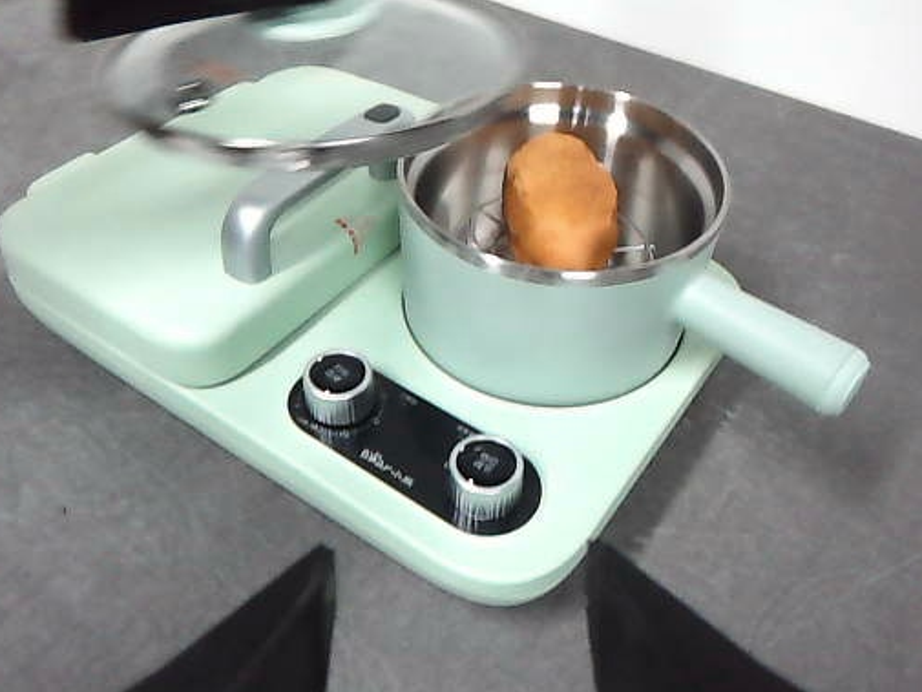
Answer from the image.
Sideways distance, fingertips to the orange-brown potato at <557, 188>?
4.7 cm right

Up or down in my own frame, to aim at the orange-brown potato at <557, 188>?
Up

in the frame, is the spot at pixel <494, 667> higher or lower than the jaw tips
Lower

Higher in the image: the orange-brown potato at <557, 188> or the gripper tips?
The orange-brown potato at <557, 188>

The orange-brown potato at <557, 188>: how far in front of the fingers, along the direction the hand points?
28.4 cm

